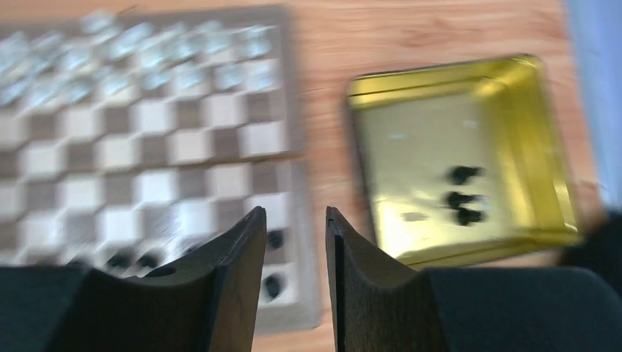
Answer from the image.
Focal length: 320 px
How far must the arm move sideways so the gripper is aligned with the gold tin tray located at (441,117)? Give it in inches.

Right by 5.5 in.

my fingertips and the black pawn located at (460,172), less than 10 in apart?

Yes.

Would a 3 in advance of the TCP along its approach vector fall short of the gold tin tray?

Yes.

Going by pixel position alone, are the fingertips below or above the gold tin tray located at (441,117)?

Below.

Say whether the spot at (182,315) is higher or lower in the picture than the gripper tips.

Lower.

